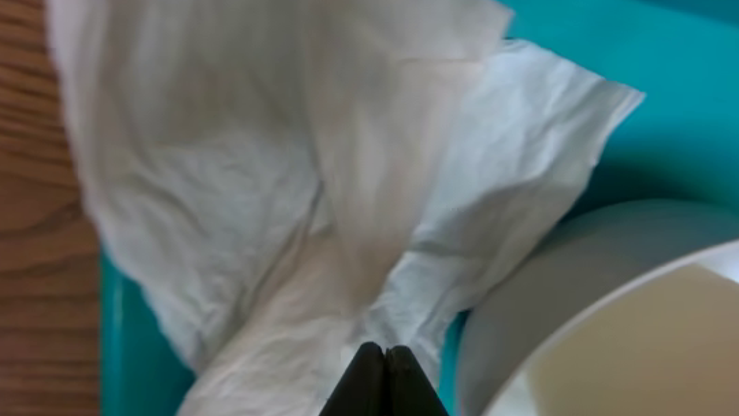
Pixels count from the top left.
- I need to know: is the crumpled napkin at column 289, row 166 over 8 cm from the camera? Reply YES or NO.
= YES
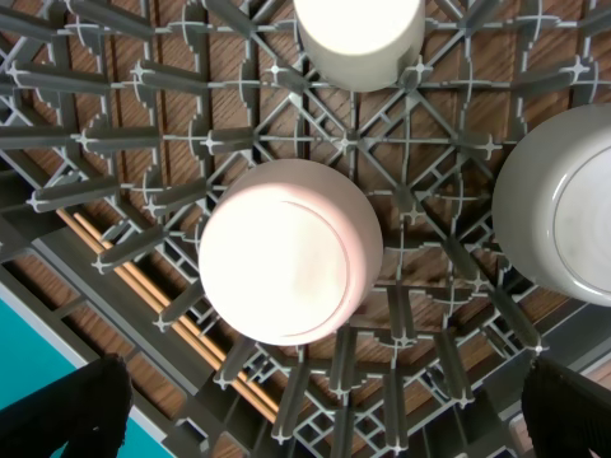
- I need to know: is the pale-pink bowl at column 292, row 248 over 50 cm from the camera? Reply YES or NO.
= NO
